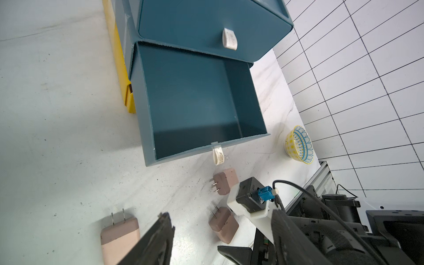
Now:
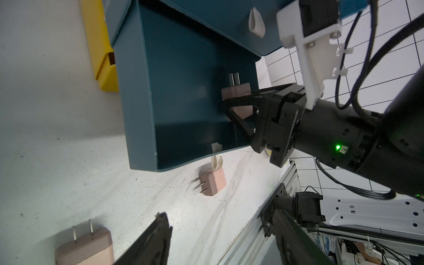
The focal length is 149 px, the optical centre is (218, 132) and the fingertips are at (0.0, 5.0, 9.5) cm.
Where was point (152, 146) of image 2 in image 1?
[151, 143]
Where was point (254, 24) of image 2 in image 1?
[226, 41]
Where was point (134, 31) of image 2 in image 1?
[138, 66]
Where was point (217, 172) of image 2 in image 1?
[228, 172]
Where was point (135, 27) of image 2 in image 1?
[138, 63]
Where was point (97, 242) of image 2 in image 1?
[127, 225]
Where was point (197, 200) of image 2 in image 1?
[212, 199]
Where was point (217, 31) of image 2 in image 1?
[202, 52]
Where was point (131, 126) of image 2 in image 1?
[140, 132]
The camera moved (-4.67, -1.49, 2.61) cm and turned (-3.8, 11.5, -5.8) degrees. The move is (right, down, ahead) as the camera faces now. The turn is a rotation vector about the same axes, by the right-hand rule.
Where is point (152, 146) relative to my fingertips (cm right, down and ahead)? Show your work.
In image 1: (151, 143)
Lens distortion: small
With the camera's turn undone = (151, 143) rotated by (3.8, -11.5, 5.8) degrees = (111, 125)
Parallax in x = 111 − 152 = -41 px
Pixels from centre = 111 − 218 = -107 px
Depth = (focal length × move right − pixels from centre × move ahead) / parallax = (149 × (-4.67) − (-107) × 2.61) / (-41) = (-695.83 − (-279.27)) / (-41) = -416.56 / (-41) = 10.2 cm
Right of the camera = (x − centre x) × depth / focal length = (152 − 218) × 10.2 / 149 = -4.5 cm
Down from the camera = (y − centre y) × depth / focal length = (146 − 132) × 10.2 / 149 = 1.0 cm
From the fingertips = (right, down, depth) − fingertips = (-4.5, 1.0, 10.2) − (0.0, 5.0, 9.5) = (-4.5, -4.0, 0.7) cm
Is that point where the fingertips would close? no
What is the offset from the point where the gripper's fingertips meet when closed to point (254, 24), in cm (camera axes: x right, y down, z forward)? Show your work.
In image 1: (226, 41)
Lens distortion: small
With the camera's turn undone = (226, 41) rotated by (3.8, -11.5, 5.8) degrees = (206, 26)
Parallax in x = 206 − 254 = -48 px
Pixels from centre = 206 − 218 = -12 px
Depth = (focal length × move right − pixels from centre × move ahead) / parallax = (149 × (-4.67) − (-12) × 2.61) / (-48) = (-695.83 − (-31.32)) / (-48) = -664.51 / (-48) = 13.8 cm
Right of the camera ≈ 3.4 cm
Down from the camera ≈ -9.4 cm
From the fingertips = (right, down, depth) − fingertips = (3.4, -9.4, 13.8) − (0.0, 5.0, 9.5) = (3.4, -14.4, 4.3) cm
Is that point where the fingertips would close? no
